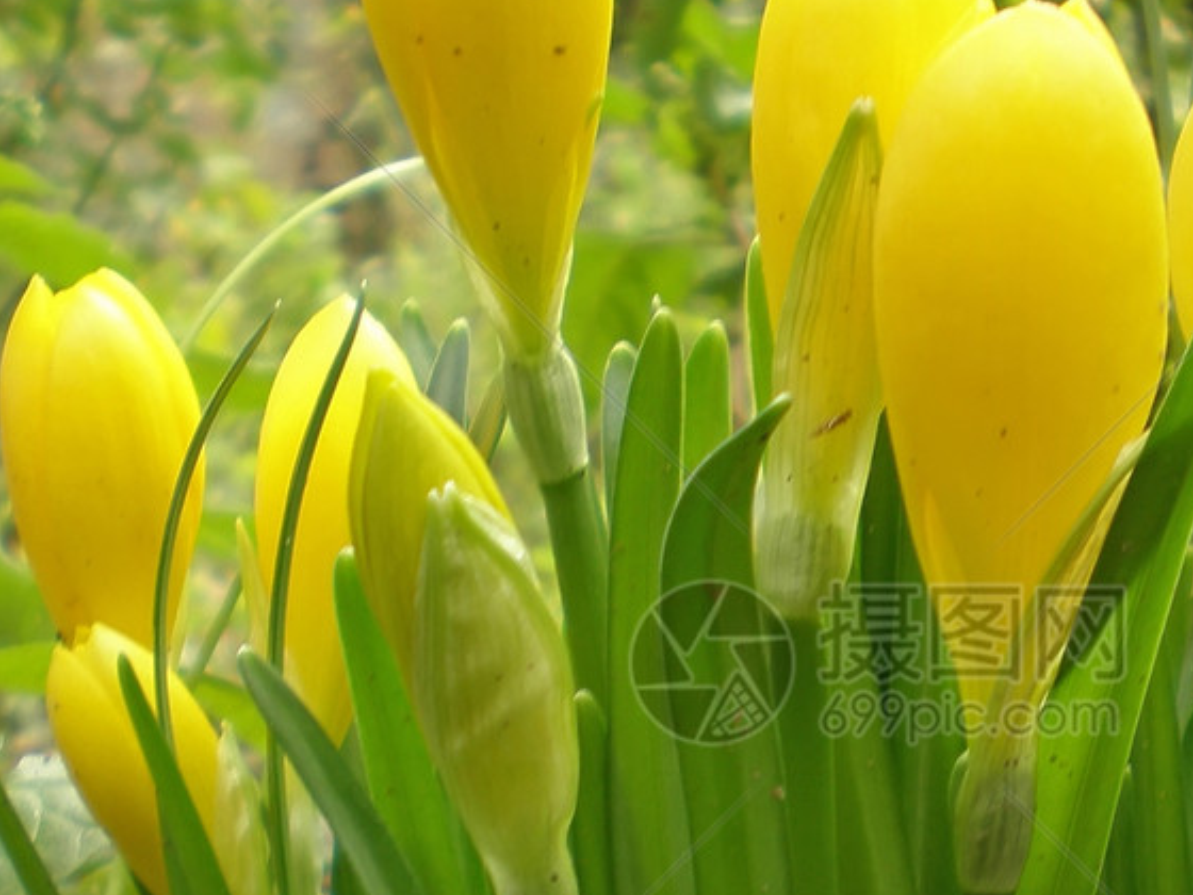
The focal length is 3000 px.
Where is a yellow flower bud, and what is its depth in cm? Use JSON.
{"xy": [1012, 361], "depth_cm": 19.0}
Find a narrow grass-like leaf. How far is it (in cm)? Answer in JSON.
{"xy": [1059, 866], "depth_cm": 21.5}
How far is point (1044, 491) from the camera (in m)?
0.20
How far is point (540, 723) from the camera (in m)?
0.20
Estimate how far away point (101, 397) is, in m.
0.23
